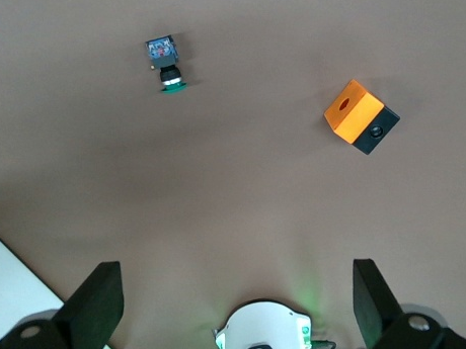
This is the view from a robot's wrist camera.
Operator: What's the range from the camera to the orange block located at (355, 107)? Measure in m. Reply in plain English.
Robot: The orange block located at (355, 107) lies at roughly 0.537 meters from the camera.
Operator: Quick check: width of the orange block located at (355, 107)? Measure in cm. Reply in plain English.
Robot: Side to side, the width of the orange block located at (355, 107) is about 7.0 centimeters.
